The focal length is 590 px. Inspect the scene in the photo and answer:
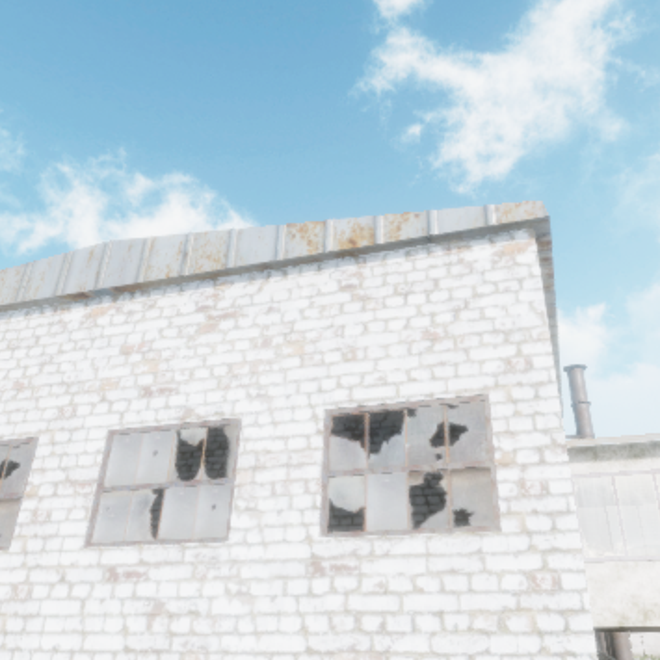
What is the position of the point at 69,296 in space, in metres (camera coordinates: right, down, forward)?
(-5.74, -0.78, 13.86)

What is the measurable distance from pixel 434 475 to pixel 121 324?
417 inches

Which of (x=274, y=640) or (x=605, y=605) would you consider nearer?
(x=274, y=640)

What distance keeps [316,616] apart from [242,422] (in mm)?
3517

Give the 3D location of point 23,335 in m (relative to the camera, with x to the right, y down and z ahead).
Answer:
(-6.83, 0.09, 14.13)

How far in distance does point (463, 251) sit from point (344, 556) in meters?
5.68

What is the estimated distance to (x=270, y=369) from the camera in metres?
11.4

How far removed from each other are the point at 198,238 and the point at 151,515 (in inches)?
495

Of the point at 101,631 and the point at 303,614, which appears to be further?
the point at 101,631

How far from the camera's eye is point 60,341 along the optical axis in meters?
13.6

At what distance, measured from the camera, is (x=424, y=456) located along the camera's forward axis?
19093 mm

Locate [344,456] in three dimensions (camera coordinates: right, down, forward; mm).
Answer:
(568, 4178, 20081)

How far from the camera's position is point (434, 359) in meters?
10.3

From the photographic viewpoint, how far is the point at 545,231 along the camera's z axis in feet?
35.1

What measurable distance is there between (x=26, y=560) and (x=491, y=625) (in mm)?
8361

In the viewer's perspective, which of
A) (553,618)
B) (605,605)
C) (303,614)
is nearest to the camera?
(553,618)

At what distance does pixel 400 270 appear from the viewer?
1127cm

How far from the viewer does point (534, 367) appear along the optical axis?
9583mm

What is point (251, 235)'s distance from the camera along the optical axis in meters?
12.6

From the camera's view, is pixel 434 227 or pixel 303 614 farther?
pixel 434 227

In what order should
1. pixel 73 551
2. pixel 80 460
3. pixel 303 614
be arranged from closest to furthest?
pixel 303 614, pixel 73 551, pixel 80 460

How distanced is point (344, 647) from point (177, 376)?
5.85m

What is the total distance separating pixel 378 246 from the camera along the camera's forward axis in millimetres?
11440
